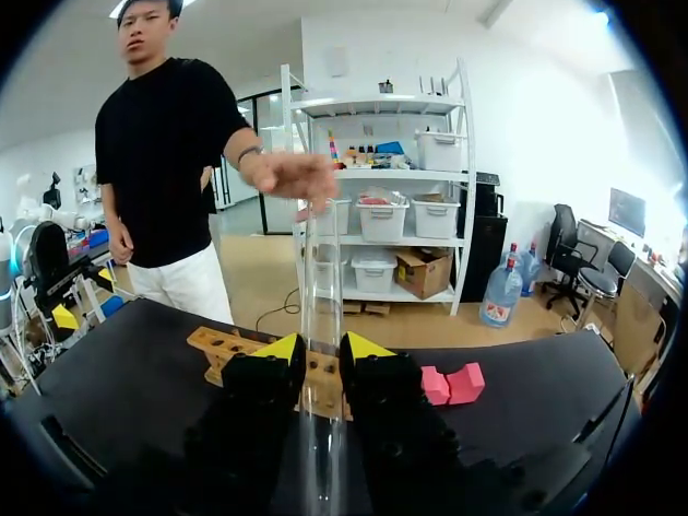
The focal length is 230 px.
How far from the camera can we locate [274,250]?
290.3cm

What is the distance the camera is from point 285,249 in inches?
115.01

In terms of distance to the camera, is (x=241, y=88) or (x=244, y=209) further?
(x=244, y=209)

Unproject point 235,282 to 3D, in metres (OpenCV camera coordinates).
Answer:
(-1.092, 0.255, 2.143)

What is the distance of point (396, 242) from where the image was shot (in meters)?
1.35

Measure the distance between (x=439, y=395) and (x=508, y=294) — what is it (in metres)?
1.40

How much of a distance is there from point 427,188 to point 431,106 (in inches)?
26.13

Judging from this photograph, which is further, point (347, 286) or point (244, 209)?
point (244, 209)

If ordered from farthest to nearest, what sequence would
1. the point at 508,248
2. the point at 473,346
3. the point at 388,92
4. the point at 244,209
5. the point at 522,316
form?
the point at 244,209, the point at 508,248, the point at 522,316, the point at 473,346, the point at 388,92

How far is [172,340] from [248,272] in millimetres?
2120

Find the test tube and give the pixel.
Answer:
[320, 270]

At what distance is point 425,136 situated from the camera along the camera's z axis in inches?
44.90

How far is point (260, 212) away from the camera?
3.62 m

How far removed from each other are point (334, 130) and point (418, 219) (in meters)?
0.99

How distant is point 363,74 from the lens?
1.39m

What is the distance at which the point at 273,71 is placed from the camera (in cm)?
231.1

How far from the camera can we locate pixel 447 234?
1.34 m

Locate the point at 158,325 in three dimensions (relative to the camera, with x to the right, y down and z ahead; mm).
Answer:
(-395, 151, 364)
